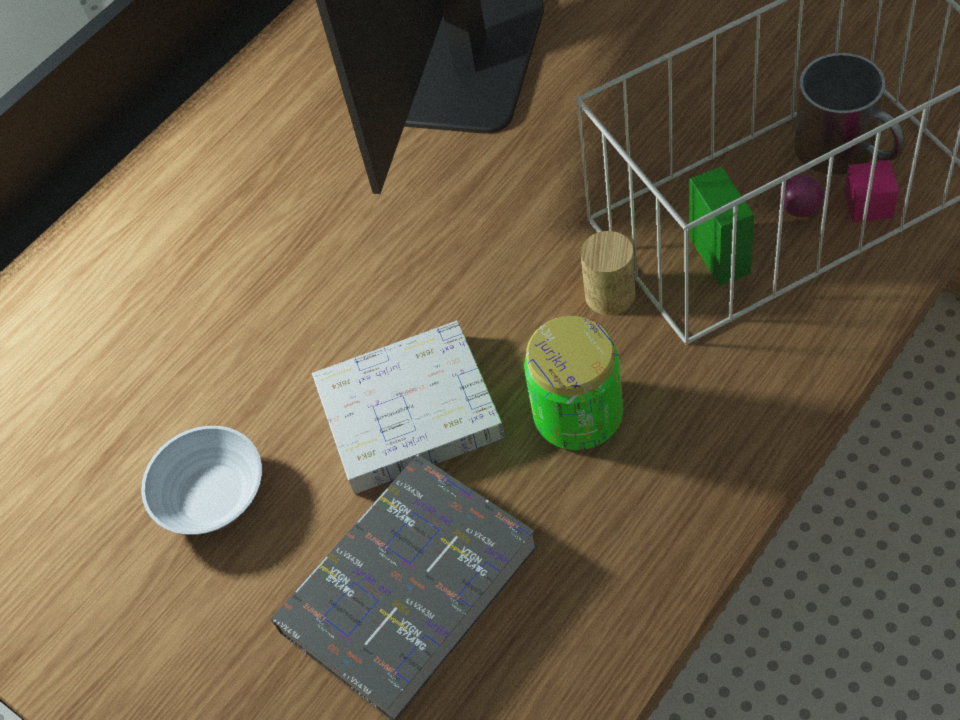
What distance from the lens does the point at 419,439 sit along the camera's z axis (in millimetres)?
1244

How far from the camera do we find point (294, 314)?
1378 millimetres

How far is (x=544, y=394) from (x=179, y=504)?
0.36m

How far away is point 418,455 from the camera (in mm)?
1231

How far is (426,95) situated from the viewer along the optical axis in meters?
1.51

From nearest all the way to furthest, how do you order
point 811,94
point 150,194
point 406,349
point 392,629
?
point 392,629 → point 406,349 → point 811,94 → point 150,194

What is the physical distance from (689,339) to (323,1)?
0.46 m

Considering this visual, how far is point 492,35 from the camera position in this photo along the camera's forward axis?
1553 mm

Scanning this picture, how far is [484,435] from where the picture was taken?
1249mm

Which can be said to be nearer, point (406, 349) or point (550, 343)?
point (550, 343)

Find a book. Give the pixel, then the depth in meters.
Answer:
(405, 585), 1.161 meters

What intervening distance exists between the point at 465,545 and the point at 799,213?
48.0 centimetres

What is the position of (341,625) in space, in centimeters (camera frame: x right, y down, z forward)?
(-11.7, 22.5, 114.8)

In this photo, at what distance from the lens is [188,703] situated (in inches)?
45.67

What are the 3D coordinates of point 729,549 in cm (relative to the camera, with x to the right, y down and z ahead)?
(21.6, 16.4, 117.5)

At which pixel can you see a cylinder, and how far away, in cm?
(608,272), 127.1 cm

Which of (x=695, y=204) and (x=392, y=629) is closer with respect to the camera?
(x=392, y=629)

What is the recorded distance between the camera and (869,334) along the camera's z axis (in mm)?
1278

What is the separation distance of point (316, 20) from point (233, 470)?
2.018 feet
